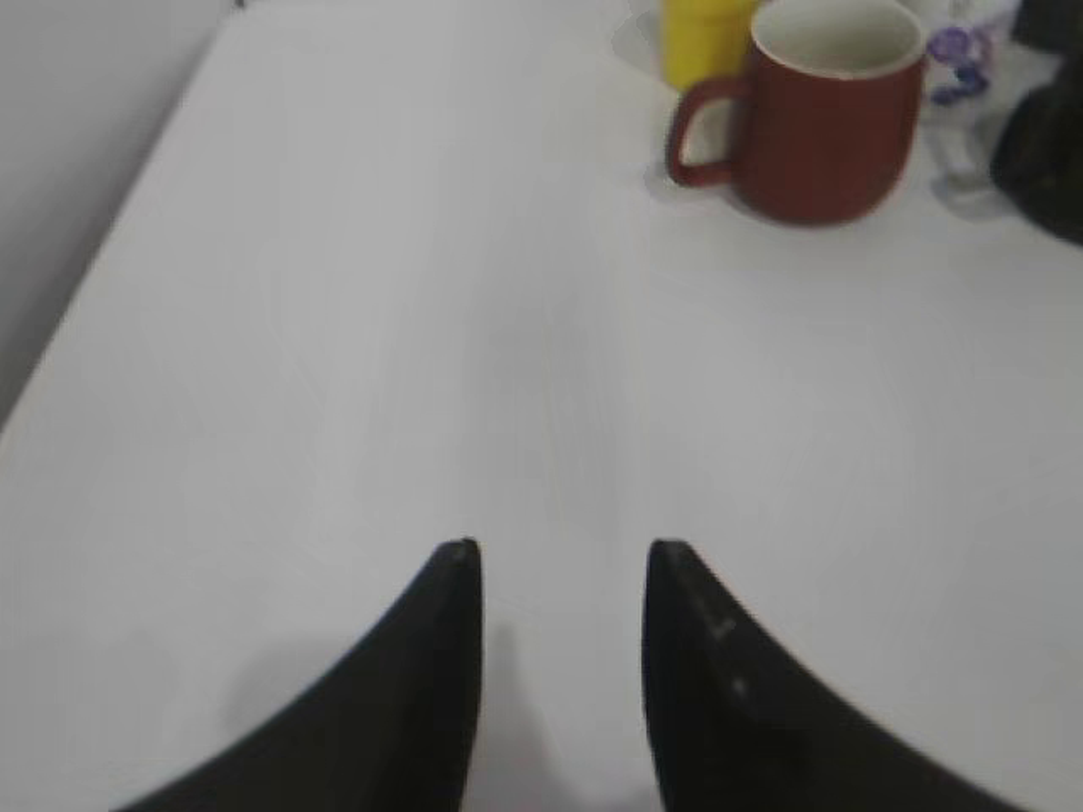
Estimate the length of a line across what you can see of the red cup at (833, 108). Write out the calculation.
True size: about 9.8 cm
Edges: (704, 79), (913, 127)
Size in pixels = sqrt((913 - 704)^2 + (127 - 79)^2) = 214 px
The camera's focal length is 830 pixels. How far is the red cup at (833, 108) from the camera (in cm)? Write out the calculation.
Depth = focal length * true size / size in pixels = 830 * 9.8 / 214 = 38.0 cm
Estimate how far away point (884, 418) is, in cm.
34.3
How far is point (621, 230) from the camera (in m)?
0.428
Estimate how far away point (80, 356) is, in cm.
39.4
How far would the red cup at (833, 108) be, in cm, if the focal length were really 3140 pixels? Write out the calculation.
Depth = focal length * true size / size in pixels = 3140 * 9.8 / 214 = 143.8 cm
